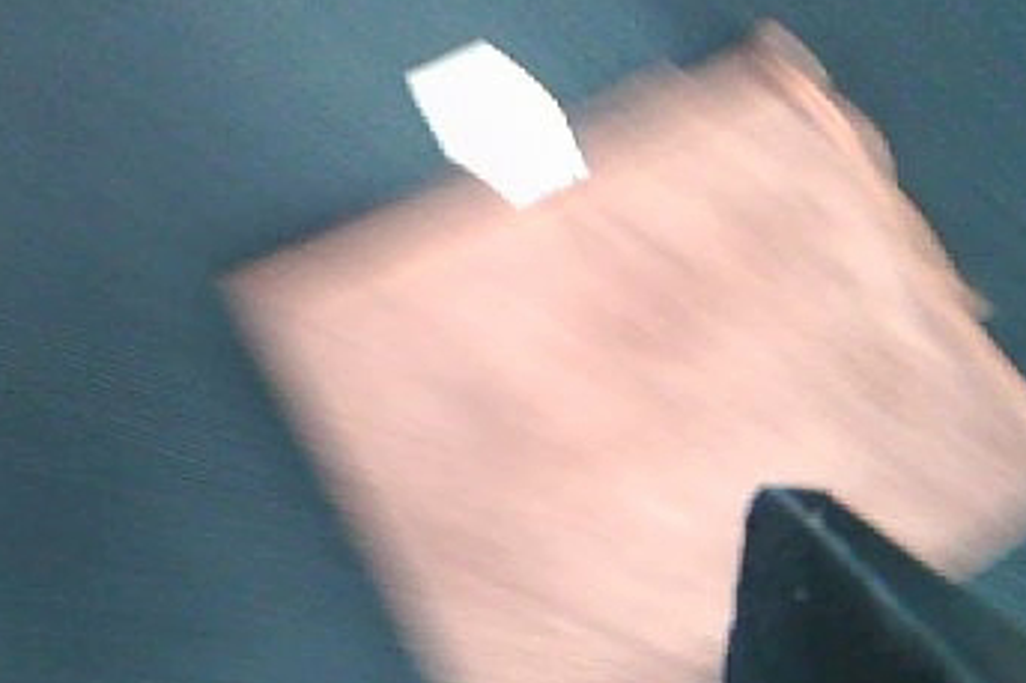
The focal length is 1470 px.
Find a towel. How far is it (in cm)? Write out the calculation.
Pixel: (654, 407)
Edge pixels: (366, 558), (937, 241)
Apparent span = √((937 - 366)² + (558 - 241)²) = 653 px
True span ≈ 20.0 cm
Distance from the camera = focal length · true span / apparent span = 1470 · 20.0 / 653 = 45.0 cm
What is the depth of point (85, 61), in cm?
43.9
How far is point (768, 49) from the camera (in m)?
0.47
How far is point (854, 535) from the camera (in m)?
0.11
